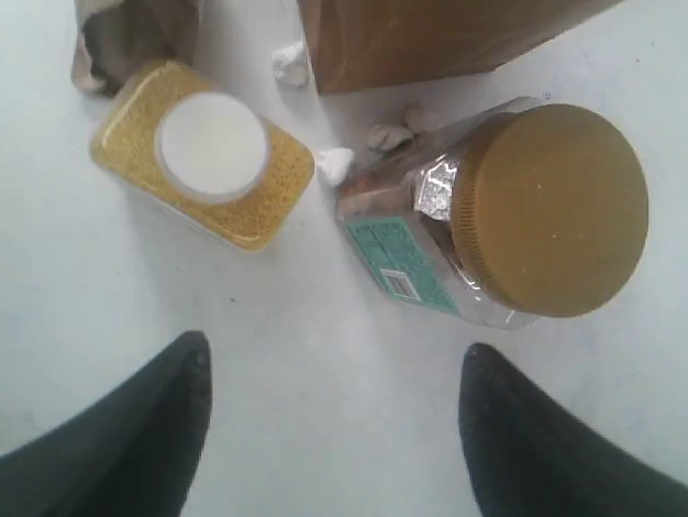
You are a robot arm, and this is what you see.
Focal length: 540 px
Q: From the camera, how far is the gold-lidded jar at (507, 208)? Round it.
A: Estimated at 0.22 m.
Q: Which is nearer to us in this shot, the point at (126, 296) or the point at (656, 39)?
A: That would be the point at (126, 296).
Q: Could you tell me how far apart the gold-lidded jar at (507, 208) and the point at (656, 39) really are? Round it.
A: It's about 0.34 m.
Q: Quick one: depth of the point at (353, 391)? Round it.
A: 0.37 m.
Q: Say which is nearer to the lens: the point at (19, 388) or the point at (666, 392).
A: Should be the point at (19, 388).
